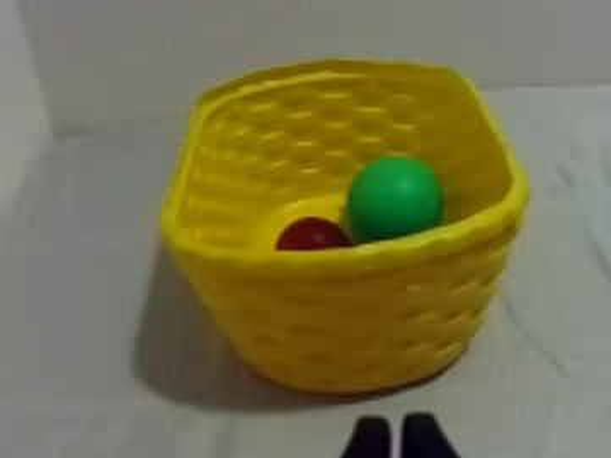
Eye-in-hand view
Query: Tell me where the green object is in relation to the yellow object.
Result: The green ball is inside the yellow basket.
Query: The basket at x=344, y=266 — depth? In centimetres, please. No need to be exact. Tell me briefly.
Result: Close to 28 cm.
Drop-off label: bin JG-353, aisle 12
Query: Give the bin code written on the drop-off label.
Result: The bin code is JG-353.
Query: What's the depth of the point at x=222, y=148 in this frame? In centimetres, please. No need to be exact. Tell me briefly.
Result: About 45 cm from the camera.
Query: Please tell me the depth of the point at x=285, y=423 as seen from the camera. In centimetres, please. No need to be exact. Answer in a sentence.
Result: I'd estimate 34 cm.
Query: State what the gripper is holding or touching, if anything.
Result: The gripper isn't holding anything.
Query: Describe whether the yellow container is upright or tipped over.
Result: Upright
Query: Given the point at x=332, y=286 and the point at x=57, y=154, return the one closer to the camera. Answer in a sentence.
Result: The point at x=332, y=286 is closest.
